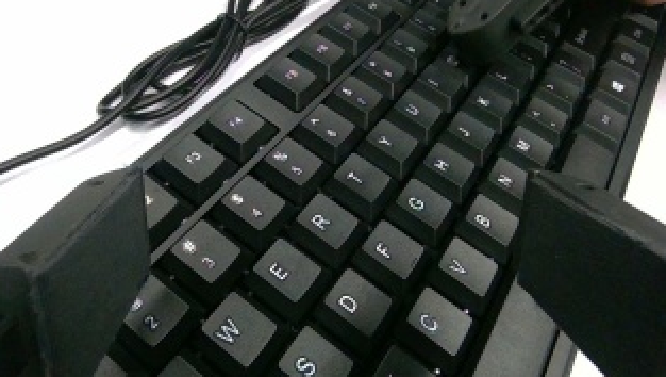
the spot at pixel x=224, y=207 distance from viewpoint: 12.6 centimeters
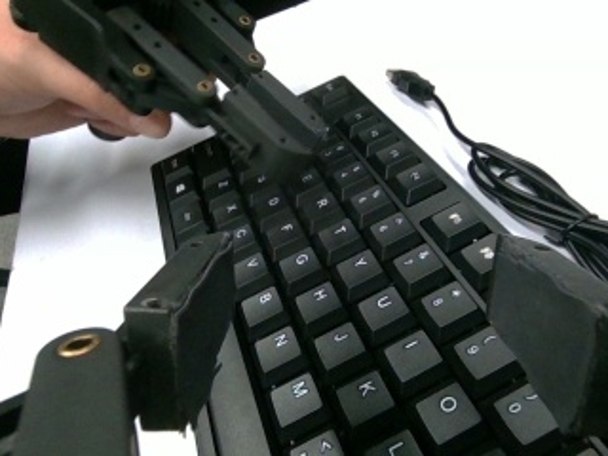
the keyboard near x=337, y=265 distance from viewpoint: 16.2 centimeters
